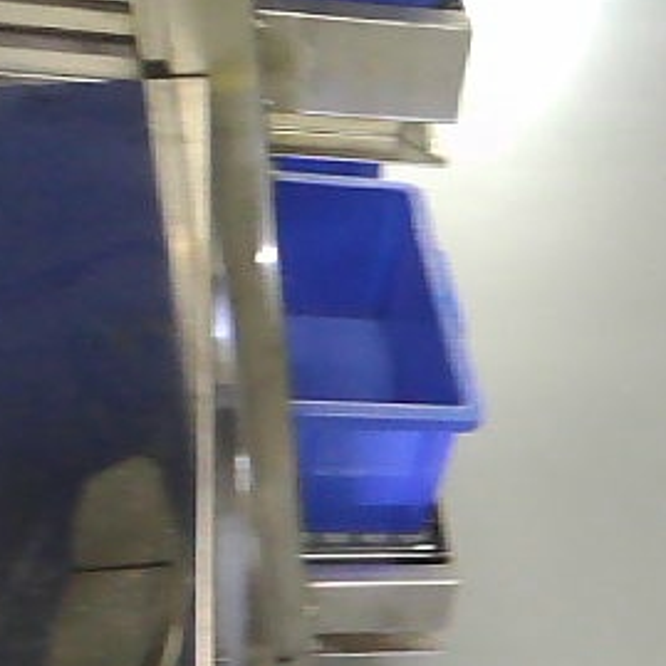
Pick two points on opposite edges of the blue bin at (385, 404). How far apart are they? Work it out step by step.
Physical size ≈ 37.3 cm
Edge pixels: (366, 182), (397, 535)
Size in pixels = sqrt((397 - 366)^2 + (535 - 182)^2) = 354 px
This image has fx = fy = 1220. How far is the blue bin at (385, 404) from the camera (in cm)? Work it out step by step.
Depth = focal length * physical size / size in pixels = 1220 * 37.3 / 354 = 128.5 cm
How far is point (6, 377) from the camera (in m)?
0.477
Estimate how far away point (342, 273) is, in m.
1.374
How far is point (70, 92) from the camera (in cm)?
64.5
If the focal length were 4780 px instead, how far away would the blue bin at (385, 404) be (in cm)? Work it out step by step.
Depth = focal length * physical size / size in pixels = 4780 * 37.3 / 354 = 503.7 cm
